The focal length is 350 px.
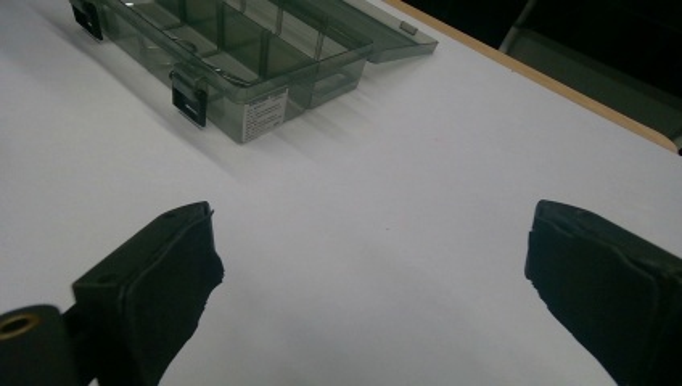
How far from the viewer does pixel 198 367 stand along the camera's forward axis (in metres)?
0.133

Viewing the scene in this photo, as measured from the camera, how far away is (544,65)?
5.020 feet

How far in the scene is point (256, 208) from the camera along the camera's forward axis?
0.189 metres

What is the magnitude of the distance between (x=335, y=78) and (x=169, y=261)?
0.689ft

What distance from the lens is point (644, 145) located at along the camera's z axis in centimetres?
35.5

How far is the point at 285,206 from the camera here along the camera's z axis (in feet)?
0.638

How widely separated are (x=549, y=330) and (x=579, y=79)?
1699 millimetres

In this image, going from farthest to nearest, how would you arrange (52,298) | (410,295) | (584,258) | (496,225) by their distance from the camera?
(496,225) → (410,295) → (52,298) → (584,258)

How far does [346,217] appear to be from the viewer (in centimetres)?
20.0

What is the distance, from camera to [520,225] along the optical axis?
0.755 ft

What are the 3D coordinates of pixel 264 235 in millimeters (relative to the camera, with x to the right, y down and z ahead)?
(-39, 22, 179)

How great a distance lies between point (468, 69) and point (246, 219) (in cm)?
30.6

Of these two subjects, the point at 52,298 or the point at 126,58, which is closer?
the point at 52,298

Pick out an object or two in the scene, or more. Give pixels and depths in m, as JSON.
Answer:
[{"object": "box", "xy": [234, 49], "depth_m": 0.273}]

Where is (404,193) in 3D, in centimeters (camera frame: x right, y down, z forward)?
(4.1, 0.1, 22.4)

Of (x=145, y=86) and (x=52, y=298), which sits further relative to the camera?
(x=145, y=86)

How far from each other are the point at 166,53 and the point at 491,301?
0.772 feet

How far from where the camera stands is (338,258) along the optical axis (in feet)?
0.592
